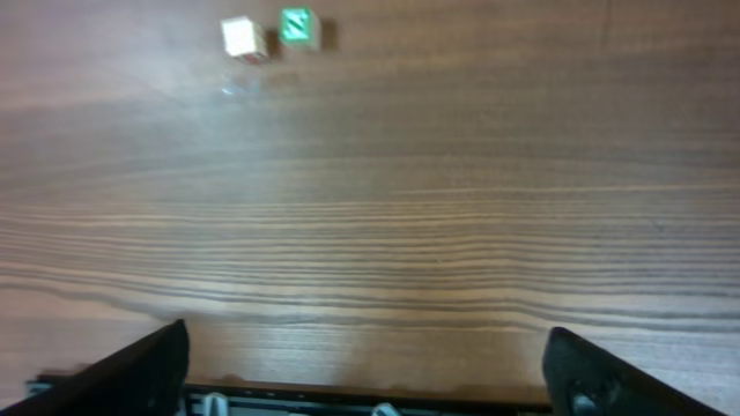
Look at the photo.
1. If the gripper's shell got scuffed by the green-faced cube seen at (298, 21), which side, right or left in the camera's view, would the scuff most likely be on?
left
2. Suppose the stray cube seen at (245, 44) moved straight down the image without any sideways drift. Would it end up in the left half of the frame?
yes
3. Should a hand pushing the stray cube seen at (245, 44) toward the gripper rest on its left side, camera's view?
yes
